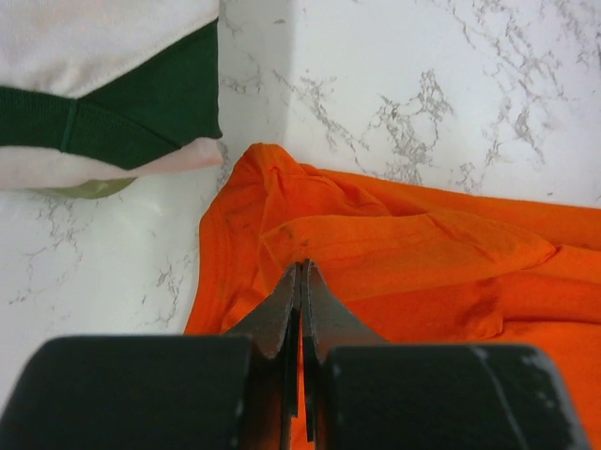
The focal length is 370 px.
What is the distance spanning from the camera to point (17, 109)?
15.1cm

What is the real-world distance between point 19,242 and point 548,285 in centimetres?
43.6

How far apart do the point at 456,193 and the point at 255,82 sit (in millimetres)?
204

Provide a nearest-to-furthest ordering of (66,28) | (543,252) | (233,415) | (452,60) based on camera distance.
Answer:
1. (233,415)
2. (66,28)
3. (543,252)
4. (452,60)

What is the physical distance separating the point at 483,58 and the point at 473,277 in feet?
0.68

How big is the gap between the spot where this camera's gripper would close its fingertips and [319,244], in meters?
0.06

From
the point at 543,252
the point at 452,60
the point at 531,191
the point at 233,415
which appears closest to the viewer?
the point at 233,415

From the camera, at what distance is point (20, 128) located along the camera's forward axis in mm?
155

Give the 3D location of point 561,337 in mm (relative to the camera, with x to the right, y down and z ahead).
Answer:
(189, 83, 269)

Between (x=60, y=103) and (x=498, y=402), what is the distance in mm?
189

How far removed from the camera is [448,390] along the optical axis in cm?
3.1

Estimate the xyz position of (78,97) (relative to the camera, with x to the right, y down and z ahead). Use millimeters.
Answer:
(-100, -57, 161)

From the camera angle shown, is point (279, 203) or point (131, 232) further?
point (131, 232)

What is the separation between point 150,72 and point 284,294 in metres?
0.14

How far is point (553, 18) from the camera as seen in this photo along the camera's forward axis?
340mm

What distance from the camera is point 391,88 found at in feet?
1.09

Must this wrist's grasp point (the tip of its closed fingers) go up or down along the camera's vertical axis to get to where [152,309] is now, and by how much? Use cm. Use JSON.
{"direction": "down", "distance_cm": 4.9}

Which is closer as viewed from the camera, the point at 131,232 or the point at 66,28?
the point at 66,28

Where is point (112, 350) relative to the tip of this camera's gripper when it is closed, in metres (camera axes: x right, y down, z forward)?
(-0.016, -0.007, -0.116)

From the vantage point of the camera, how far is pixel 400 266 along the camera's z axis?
246 mm

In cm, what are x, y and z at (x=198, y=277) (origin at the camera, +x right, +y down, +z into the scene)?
(-8.8, 4.1, 30.0)

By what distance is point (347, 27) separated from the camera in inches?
13.73

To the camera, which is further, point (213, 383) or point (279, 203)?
point (279, 203)

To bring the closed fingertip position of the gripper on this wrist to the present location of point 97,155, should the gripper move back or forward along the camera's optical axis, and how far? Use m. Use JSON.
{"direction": "forward", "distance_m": 0.026}

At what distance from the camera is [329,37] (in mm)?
348

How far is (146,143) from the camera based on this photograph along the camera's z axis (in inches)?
7.20

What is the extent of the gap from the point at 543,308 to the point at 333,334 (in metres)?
0.26
